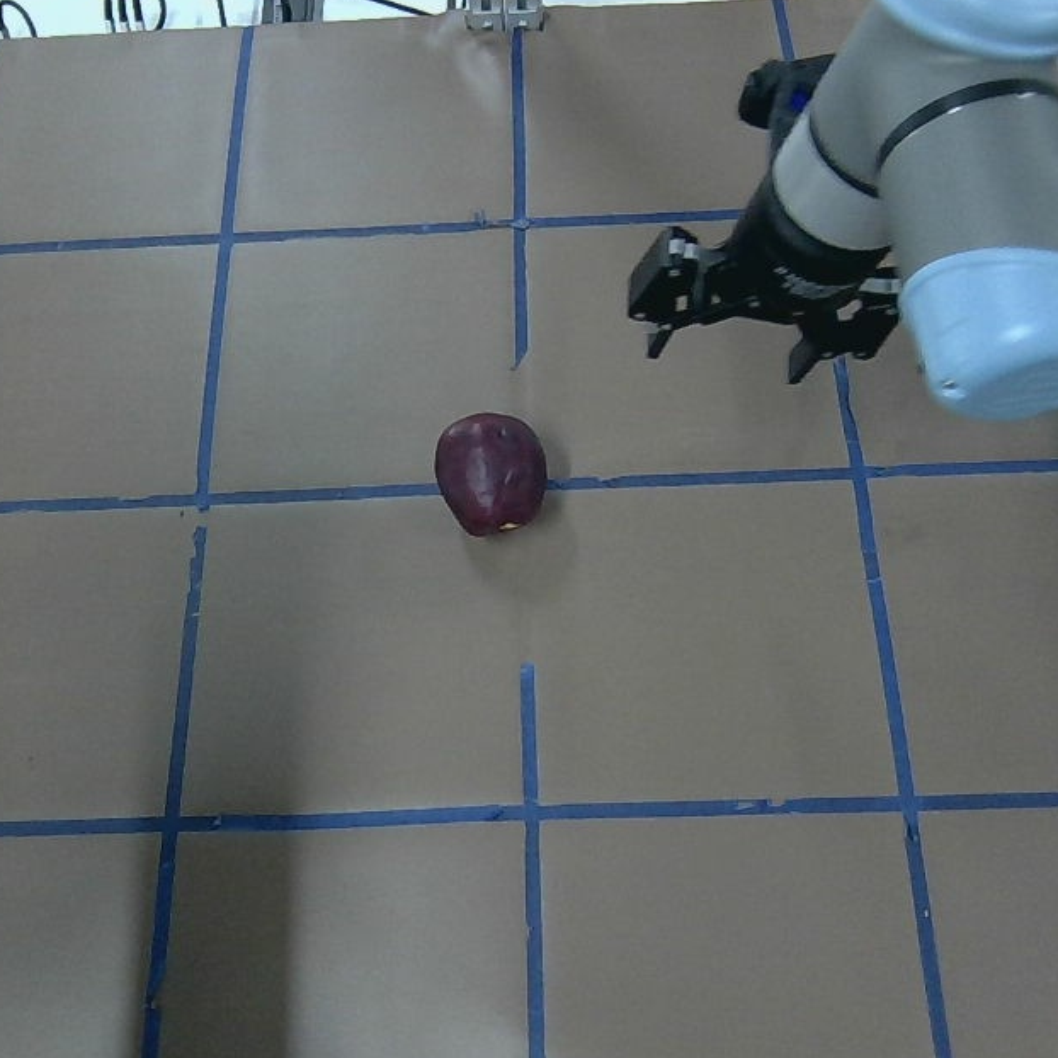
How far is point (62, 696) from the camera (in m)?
0.835
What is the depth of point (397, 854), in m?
0.778
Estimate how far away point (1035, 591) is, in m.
0.829
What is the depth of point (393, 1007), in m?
0.741
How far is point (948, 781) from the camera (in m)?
0.778
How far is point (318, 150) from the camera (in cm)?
103.1
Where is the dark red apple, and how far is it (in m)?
(490, 468), 0.816 m
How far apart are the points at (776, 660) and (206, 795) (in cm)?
40.0
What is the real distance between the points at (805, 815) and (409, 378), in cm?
43.5
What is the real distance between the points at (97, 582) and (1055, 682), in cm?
67.6
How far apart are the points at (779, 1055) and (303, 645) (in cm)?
40.5
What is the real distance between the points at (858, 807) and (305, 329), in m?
0.544
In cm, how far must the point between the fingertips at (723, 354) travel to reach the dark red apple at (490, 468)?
17.8
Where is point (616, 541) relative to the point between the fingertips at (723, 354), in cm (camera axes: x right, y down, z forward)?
-5.5, 12.1, 12.0
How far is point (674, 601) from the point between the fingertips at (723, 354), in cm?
18.8
